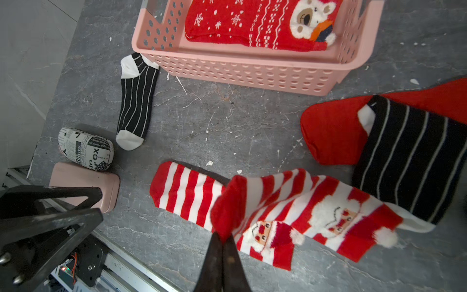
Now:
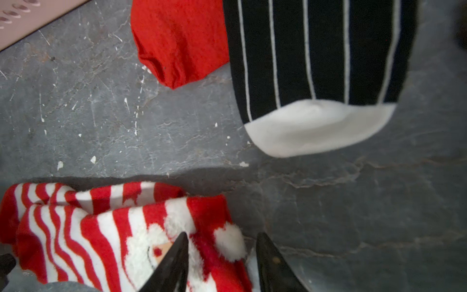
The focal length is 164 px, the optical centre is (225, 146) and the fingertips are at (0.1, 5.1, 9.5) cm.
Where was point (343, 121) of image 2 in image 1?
[407, 219]
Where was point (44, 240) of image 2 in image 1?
[183, 198]
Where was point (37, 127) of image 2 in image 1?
[200, 133]
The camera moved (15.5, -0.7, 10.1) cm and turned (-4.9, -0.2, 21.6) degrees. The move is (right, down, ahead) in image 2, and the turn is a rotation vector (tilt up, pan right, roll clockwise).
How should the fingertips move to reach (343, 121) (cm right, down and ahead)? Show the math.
Match in image 1: (407, 219)
Lens distortion: small
Without the rotation = (407, 219) rotated by (4.9, 0.2, -21.6) degrees = (417, 133)
Parallax in x = 417 − 343 = 74 px
Pixels from centre = 417 − 225 = 192 px
Depth = (focal length × move right − pixels from centre × move ahead) / parallax = (164 × 15.5 − 192 × 10.1) / 74 = (2542 − 1939.2) / 74 = 602.8 / 74 = 8.1 cm
Right of the camera = (x − centre x) × depth / focal length = (343 − 225) × 8.1 / 164 = 5.8 cm
Down from the camera = (y − centre y) × depth / focal length = (121 − 146) × 8.1 / 164 = -1.2 cm
From the fingertips = (right, down, depth) − fingertips = (5.8, -1.2, 8.1) − (0.1, 5.1, 9.5) = (5.7, -6.3, -1.4) cm
Between the fingers? no
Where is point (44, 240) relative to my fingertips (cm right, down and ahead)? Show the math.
Match in image 1: (183, 198)
Lens distortion: small
Without the rotation = (183, 198) rotated by (4.9, 0.2, -21.6) degrees = (204, 194)
Parallax in x = 204 − 44 = 160 px
Pixels from centre = 204 − 225 = -21 px
Depth = (focal length × move right − pixels from centre × move ahead) / parallax = (164 × 15.5 − (-21) × 10.1) / 160 = (2542 − (-212.1)) / 160 = 2754.1 / 160 = 17.2 cm
Right of the camera ≈ -19.1 cm
Down from the camera ≈ 9.3 cm
From the fingertips = (right, down, depth) − fingertips = (-19.1, 9.3, 17.2) − (0.1, 5.1, 9.5) = (-19.2, 4.2, 7.7) cm
Between the fingers? no
